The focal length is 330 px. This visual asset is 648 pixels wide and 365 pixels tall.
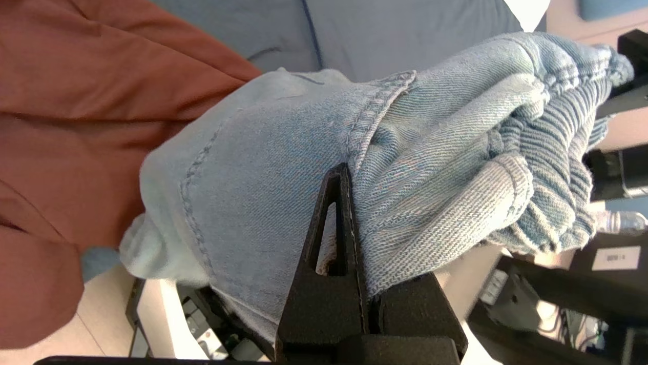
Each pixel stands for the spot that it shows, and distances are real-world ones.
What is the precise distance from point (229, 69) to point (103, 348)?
0.84 meters

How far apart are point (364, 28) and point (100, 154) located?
1.587 ft

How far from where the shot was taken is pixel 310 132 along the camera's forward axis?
0.14 metres

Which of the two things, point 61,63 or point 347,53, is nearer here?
point 61,63

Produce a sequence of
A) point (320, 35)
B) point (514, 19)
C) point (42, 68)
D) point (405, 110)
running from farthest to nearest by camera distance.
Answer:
point (514, 19), point (320, 35), point (42, 68), point (405, 110)

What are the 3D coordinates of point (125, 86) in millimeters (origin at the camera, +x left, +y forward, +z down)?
(205, 348, -100)

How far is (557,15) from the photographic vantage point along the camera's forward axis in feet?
3.89

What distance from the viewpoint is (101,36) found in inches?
13.54

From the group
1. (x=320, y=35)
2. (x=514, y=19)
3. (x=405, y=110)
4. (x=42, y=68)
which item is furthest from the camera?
(x=514, y=19)

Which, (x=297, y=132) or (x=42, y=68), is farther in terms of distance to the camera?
(x=42, y=68)

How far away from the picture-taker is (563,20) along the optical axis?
1195 mm

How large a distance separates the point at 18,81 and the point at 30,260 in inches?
6.20

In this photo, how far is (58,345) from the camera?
0.80 m

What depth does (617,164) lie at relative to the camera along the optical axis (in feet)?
1.37

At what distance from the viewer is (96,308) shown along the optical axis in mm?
849

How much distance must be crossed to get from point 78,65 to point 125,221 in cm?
15.8

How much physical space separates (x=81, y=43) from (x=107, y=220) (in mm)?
176

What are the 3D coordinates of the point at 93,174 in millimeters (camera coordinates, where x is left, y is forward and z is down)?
(223, 324, -8)

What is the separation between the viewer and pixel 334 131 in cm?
13.6

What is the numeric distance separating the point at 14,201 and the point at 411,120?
0.33m

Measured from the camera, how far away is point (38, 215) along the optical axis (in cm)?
28.8

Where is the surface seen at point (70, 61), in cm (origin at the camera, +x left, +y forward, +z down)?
(24.3, 32.1, -11.6)

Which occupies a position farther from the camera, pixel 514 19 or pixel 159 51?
pixel 514 19
